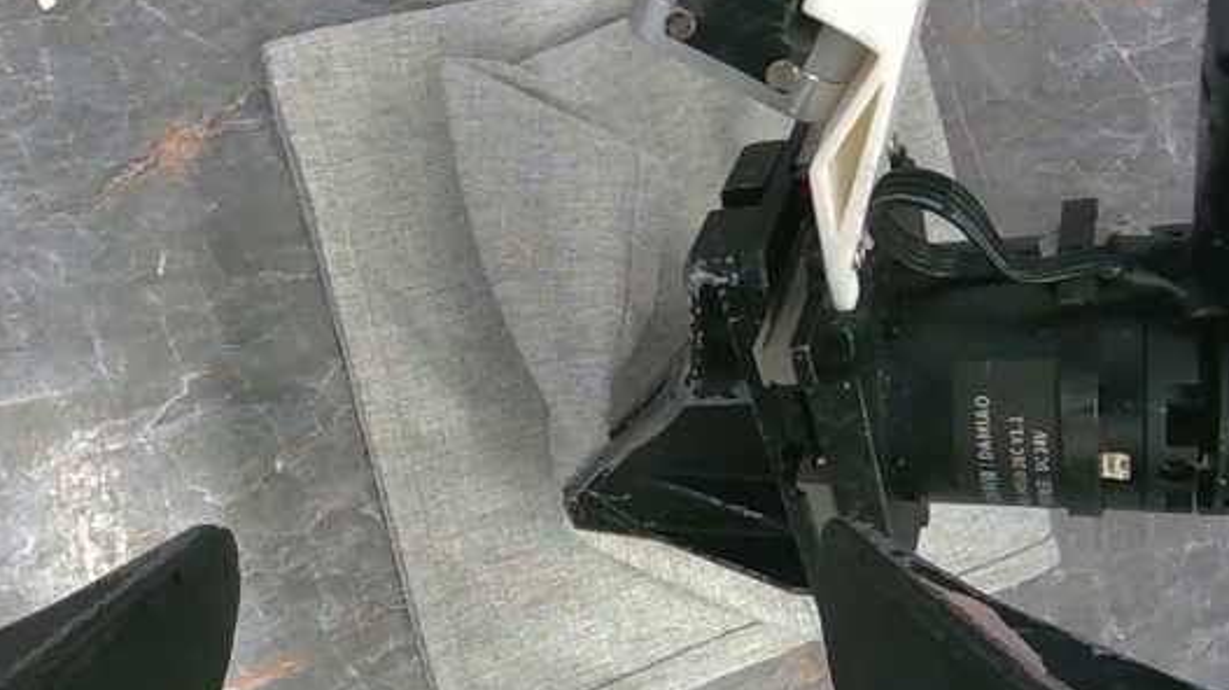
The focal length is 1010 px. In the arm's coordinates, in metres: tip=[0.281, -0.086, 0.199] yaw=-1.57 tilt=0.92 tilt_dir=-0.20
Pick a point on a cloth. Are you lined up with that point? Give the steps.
Cloth: at (509, 150)
Spot straight below the gripper: (382, 485)
Gap right in the picture ≈ 0.040 m
Gap up in the picture ≈ 0.108 m
Picture right, in the arm's axes = (cos(yaw), sin(yaw)) = (cos(-1.57), sin(-1.57)) = (0.001, -1.000)
Picture up, in the arm's axes = (-sin(yaw), cos(yaw)) = (1.000, 0.001)
Move = gap right × picture right + gap up × picture up = 0.040 × (0.001, -1.000) + 0.108 × (1.000, 0.001) = (0.108, -0.040) m
New position = tip + move = (0.281, -0.086) + (0.108, -0.040) = (0.389, -0.126) m
Length of the move = √(0.108² + (-0.040)²) = 0.115 m
Lined up (within 0.02 m)? 0.115 ≥ 0.02, so no
